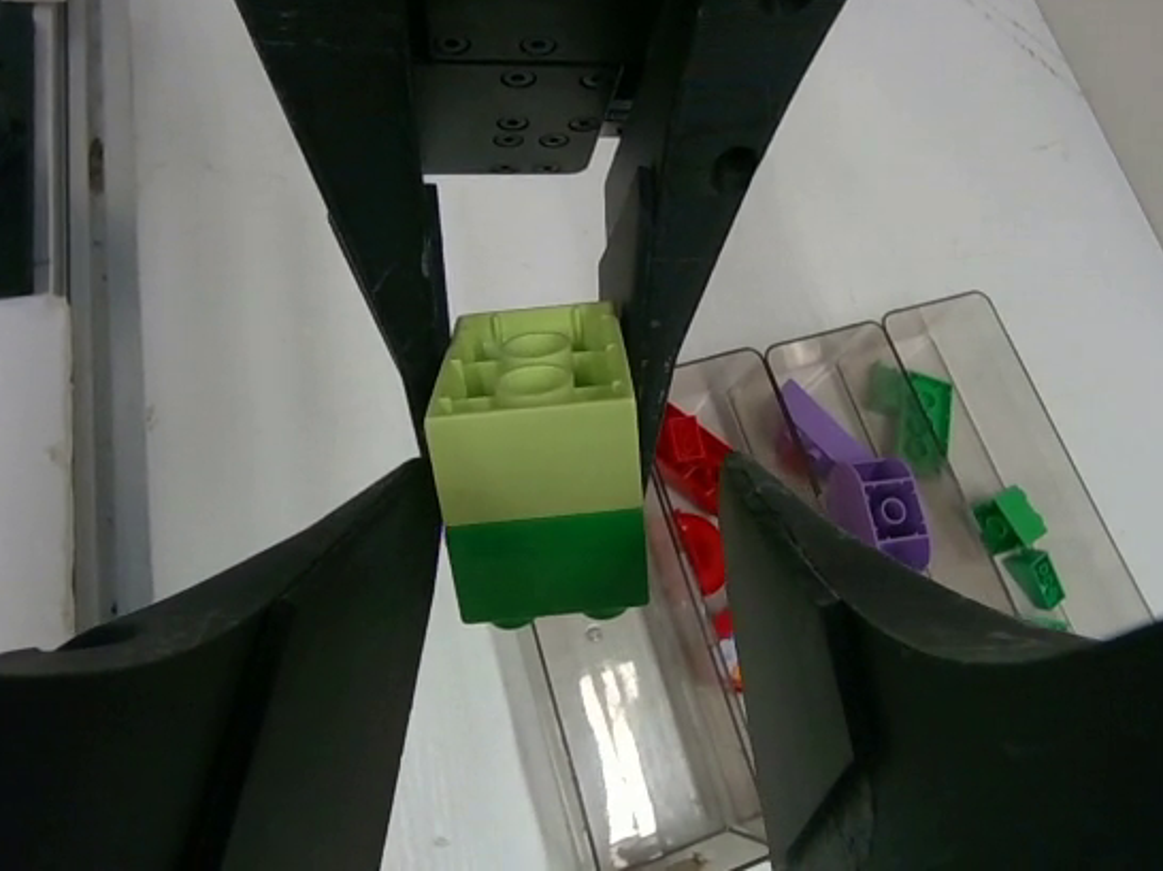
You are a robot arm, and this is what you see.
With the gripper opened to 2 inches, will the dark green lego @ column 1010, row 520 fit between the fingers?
yes
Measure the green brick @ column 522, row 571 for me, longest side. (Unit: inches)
1.2 inches
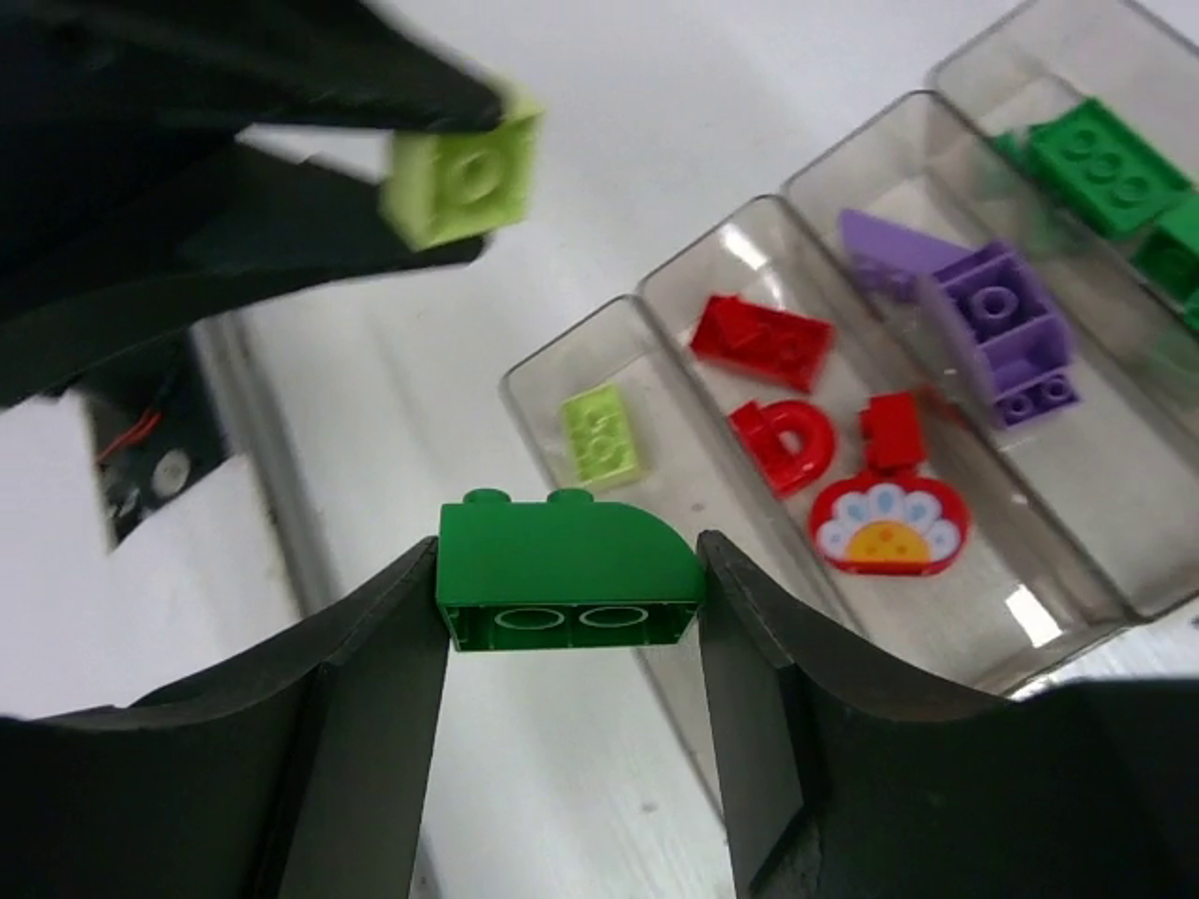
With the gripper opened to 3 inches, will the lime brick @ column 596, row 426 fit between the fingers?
yes
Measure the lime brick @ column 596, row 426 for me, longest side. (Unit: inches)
2.1 inches
